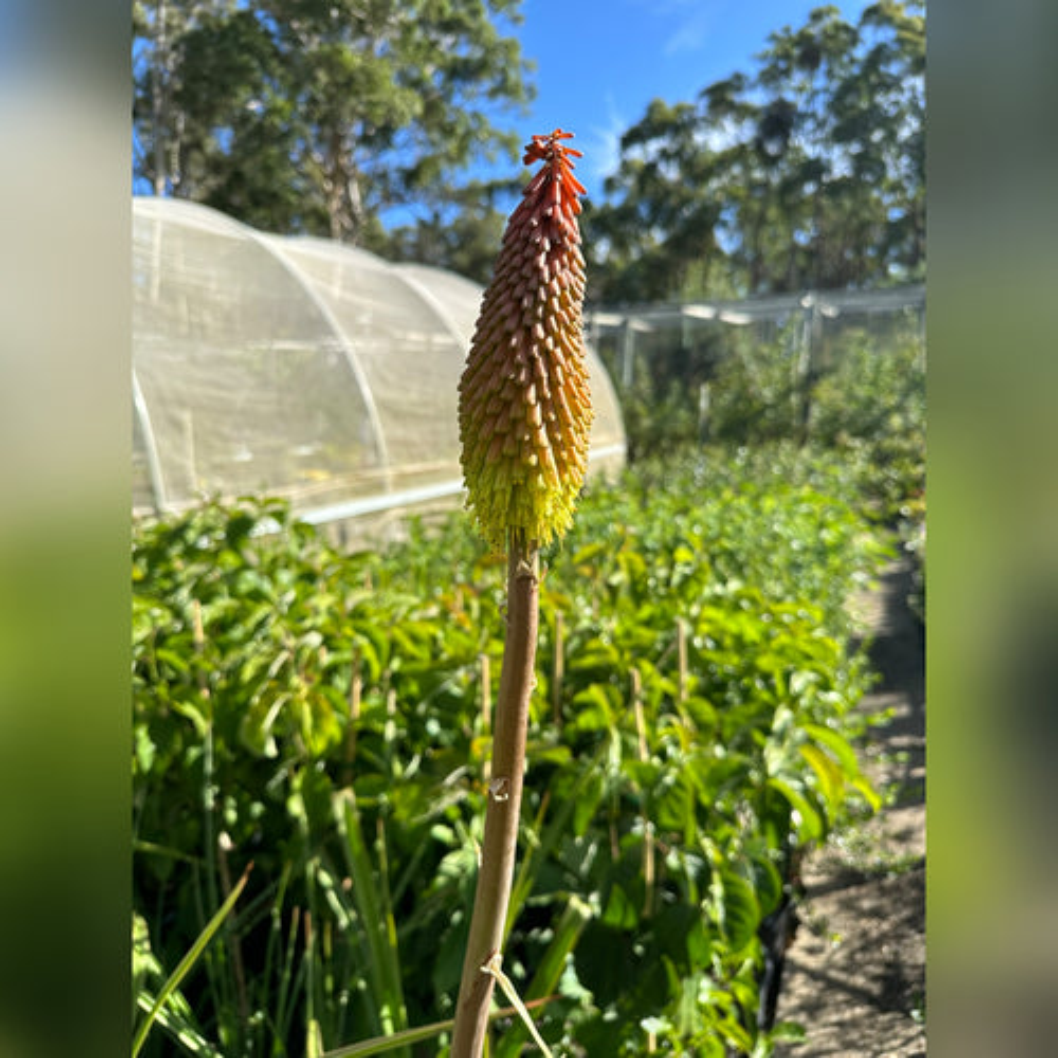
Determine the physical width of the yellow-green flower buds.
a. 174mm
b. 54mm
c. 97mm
b. 54mm
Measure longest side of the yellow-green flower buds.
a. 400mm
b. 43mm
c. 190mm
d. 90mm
c. 190mm
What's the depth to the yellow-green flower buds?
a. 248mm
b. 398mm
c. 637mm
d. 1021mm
c. 637mm
